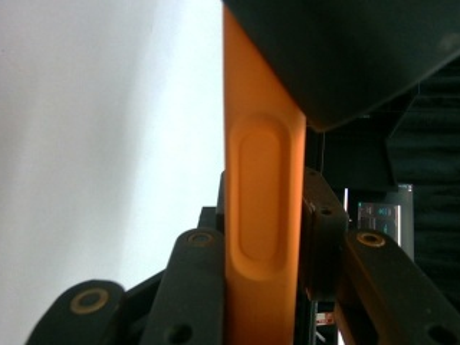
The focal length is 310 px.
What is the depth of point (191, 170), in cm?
26.9
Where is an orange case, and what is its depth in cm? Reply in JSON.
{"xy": [265, 125], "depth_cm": 5.2}
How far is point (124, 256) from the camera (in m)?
0.183
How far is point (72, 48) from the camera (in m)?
0.136
